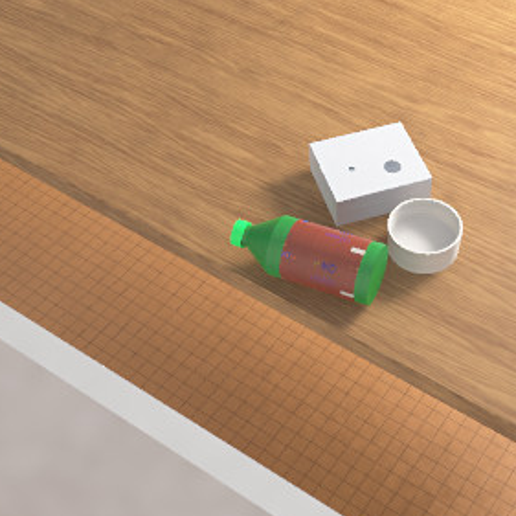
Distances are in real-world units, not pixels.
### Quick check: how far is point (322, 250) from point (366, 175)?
5.8 in

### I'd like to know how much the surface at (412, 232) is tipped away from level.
0 deg

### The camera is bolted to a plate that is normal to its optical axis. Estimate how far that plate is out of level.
40 deg

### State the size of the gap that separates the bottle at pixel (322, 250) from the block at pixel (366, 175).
1.7 in

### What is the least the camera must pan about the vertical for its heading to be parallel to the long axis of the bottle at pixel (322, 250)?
60 deg

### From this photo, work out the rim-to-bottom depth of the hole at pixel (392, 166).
0.4 in

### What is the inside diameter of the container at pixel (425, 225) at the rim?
3.2 in

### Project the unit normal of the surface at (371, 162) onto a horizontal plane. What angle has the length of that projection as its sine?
0 deg

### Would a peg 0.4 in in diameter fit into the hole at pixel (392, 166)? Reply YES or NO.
YES

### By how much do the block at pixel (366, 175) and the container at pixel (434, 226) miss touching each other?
0.8 in

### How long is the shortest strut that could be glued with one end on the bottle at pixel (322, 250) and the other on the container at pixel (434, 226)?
0.6 in

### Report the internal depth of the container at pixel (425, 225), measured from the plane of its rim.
1.1 in

